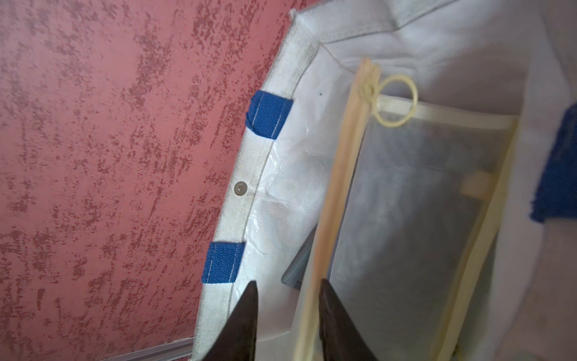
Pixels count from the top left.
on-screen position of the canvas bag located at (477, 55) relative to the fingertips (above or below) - above
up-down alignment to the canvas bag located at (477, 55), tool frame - 9.4 cm up
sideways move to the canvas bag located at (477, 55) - 11.8 cm right
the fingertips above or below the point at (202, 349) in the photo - above
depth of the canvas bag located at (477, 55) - 12.4 cm
